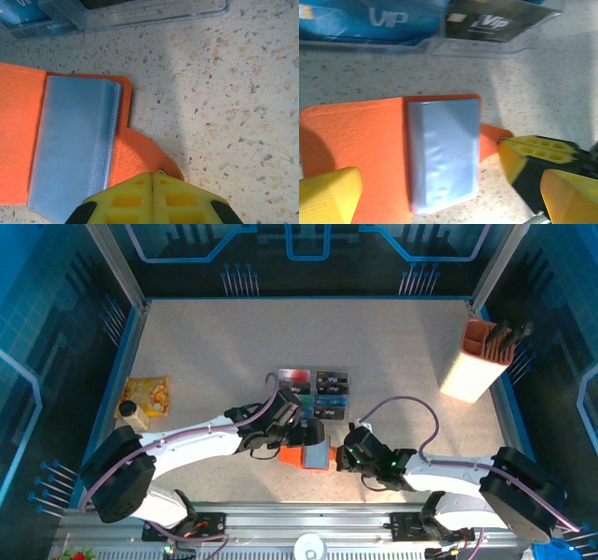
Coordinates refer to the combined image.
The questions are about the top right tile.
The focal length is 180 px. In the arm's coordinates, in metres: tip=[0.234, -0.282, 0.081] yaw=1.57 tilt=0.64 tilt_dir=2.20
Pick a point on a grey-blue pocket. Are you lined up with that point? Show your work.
Grey-blue pocket: at (444, 154)
Where the gripper would land if it went straight down: (412, 147)
Error right in the image ~ 0.025 m
Error up in the image ~ -0.009 m
Image right, in the arm's axes = (cos(yaw), sin(yaw)) = (cos(1.57), sin(1.57)) = (0.001, 1.000)
Image up, in the arm's axes = (-sin(yaw), cos(yaw)) = (-1.000, 0.001)
Move = error right * image right + error up * image up = 0.025 * (0.001, 1.000) + (-0.009) * (-1.000, 0.001) = (0.009, 0.025) m
Target = tip + move = (0.234, -0.282) + (0.009, 0.025) = (0.243, -0.257) m
Distance to move = sqrt(0.009**2 + 0.025**2) = 0.027 m
Lined up (within 0.02 m)? 0.027 >= 0.02, so no
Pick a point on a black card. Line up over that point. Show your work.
Black card: at (495, 21)
Where the gripper would land if it went straight down: (412, 147)
Error right in the image ~ 0.060 m
Error up in the image ~ 0.098 m
Image right, in the arm's axes = (cos(yaw), sin(yaw)) = (cos(1.57), sin(1.57)) = (0.001, 1.000)
Image up, in the arm's axes = (-sin(yaw), cos(yaw)) = (-1.000, 0.001)
Move = error right * image right + error up * image up = 0.060 * (0.001, 1.000) + 0.098 * (-1.000, 0.001) = (-0.098, 0.060) m
Target = tip + move = (0.234, -0.282) + (-0.098, 0.060) = (0.136, -0.222) m
Distance to move = sqrt((-0.098)**2 + 0.060**2) = 0.115 m
Lined up before moving (within 0.02 m)? 0.115 >= 0.02, so no
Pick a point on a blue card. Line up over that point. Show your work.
Blue card: at (369, 19)
Where the gripper would land if it went straight down: (412, 147)
Error right in the image ~ -0.030 m
Error up in the image ~ 0.085 m
Image right, in the arm's axes = (cos(yaw), sin(yaw)) = (cos(1.57), sin(1.57)) = (0.001, 1.000)
Image up, in the arm's axes = (-sin(yaw), cos(yaw)) = (-1.000, 0.001)
Move = error right * image right + error up * image up = -0.030 * (0.001, 1.000) + 0.085 * (-1.000, 0.001) = (-0.085, -0.030) m
Target = tip + move = (0.234, -0.282) + (-0.085, -0.030) = (0.149, -0.312) m
Distance to move = sqrt((-0.085)**2 + (-0.030)**2) = 0.090 m
Lined up before moving (within 0.02 m)? 0.090 >= 0.02, so no
